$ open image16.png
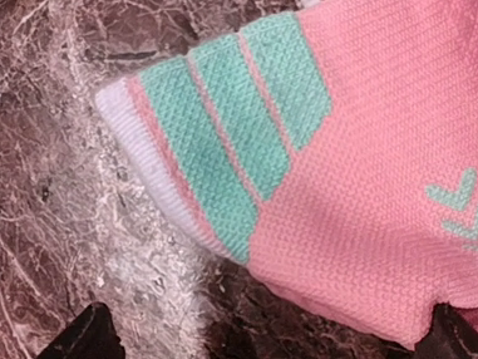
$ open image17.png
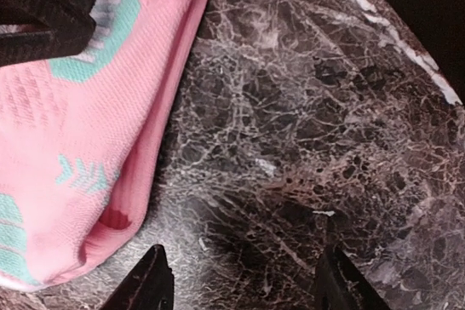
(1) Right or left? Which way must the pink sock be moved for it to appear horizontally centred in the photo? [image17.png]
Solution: right
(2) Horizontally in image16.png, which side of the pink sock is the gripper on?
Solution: left
